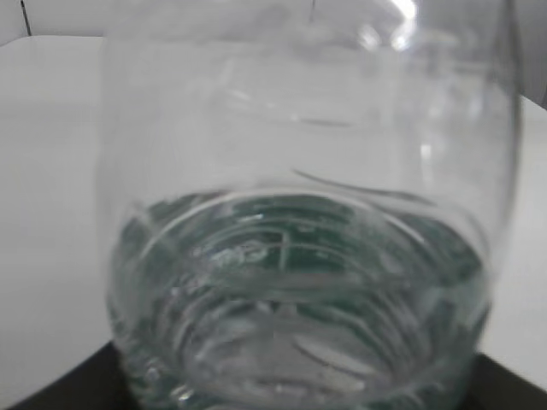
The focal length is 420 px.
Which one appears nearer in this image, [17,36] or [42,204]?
[42,204]

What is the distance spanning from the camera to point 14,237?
0.227 m

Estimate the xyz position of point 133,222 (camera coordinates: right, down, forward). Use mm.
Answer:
(-80, 18, 242)

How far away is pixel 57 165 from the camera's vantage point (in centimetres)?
29.3

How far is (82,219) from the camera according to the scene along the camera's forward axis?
244 millimetres

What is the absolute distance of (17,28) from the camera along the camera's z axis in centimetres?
56.5

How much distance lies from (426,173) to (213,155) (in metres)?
0.157

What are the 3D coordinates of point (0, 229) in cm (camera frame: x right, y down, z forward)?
(-15.0, 2.1, 23.3)

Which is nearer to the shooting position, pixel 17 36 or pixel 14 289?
pixel 14 289

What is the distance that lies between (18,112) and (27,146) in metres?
0.071

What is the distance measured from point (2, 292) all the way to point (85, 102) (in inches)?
9.30

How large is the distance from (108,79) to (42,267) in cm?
28.1

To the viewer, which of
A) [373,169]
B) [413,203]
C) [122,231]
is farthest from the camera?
[373,169]

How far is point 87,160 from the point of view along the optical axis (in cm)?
30.1

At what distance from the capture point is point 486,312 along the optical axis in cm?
19.9

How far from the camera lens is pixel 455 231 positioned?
0.825ft

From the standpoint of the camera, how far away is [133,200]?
0.857ft
